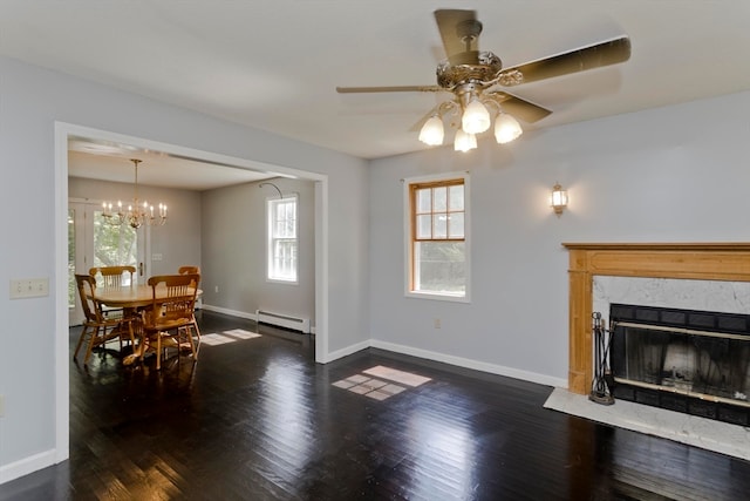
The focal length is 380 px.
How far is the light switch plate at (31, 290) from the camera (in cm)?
236.7
